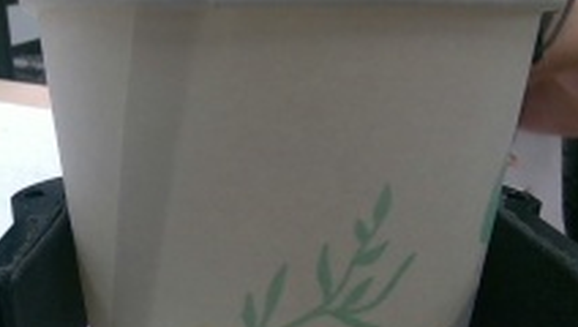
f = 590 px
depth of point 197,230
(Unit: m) 0.064 m
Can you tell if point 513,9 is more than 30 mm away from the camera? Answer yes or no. Yes
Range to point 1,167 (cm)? 40.3 cm
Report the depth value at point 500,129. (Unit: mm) 73 mm
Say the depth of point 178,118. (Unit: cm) 6.0 cm
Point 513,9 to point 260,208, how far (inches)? 1.3 in
